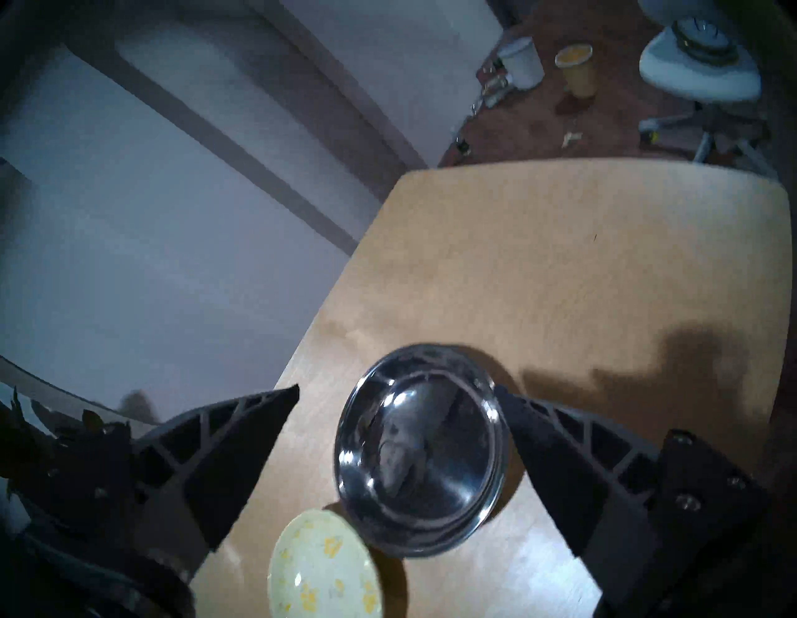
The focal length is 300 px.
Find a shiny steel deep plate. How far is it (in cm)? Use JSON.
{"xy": [422, 443], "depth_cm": 30.5}
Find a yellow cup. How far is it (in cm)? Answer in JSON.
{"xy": [574, 59], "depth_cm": 129.9}
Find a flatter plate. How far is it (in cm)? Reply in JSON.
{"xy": [322, 571], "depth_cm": 30.9}
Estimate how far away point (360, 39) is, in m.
1.413
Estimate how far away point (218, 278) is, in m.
1.290
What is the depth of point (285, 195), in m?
1.574
